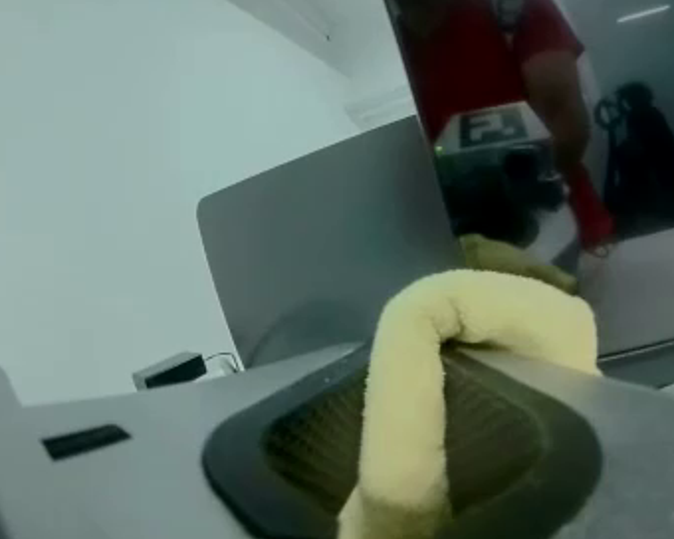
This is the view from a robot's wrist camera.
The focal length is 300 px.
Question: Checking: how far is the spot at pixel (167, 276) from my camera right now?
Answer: The depth is 107.7 cm.

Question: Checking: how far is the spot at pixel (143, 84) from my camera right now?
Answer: The depth is 103.7 cm.

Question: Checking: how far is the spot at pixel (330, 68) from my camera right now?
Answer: The depth is 272.4 cm.

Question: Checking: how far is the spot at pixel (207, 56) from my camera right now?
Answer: The depth is 134.4 cm.

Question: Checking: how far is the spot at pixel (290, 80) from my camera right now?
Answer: The depth is 203.2 cm.

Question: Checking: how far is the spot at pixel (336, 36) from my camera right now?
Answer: The depth is 299.7 cm.

